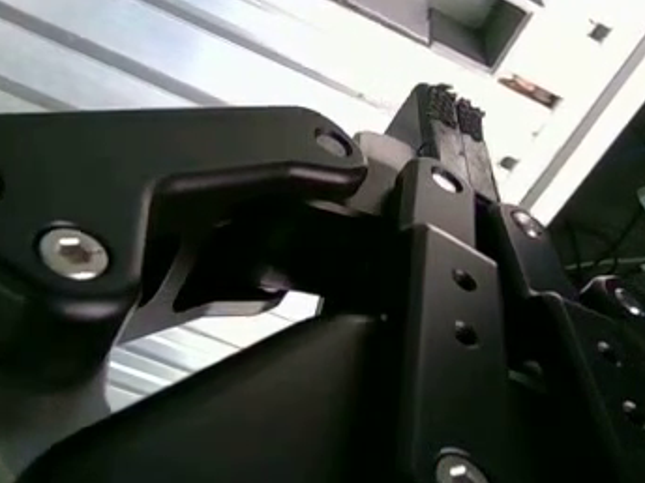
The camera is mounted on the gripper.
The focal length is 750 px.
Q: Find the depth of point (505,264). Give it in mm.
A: 124 mm or so.
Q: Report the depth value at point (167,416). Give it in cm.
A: That's 7.1 cm.
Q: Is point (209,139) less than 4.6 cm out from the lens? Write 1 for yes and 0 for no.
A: 0
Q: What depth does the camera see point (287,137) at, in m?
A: It's 0.116 m away.
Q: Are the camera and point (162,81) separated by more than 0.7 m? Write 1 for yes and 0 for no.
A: 0
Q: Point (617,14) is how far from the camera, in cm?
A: 33.7 cm.
